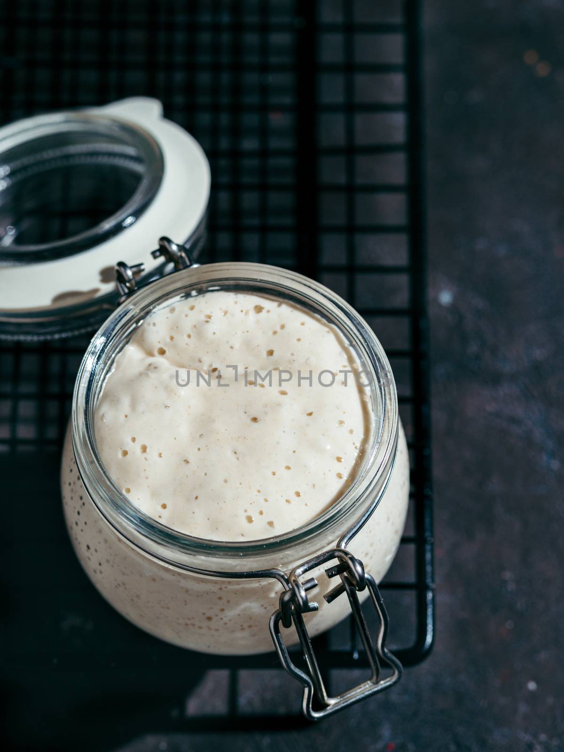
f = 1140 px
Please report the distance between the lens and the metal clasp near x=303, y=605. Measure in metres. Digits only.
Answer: 0.333
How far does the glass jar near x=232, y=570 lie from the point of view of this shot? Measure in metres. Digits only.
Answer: 0.339
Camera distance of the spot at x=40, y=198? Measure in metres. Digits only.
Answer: 0.483
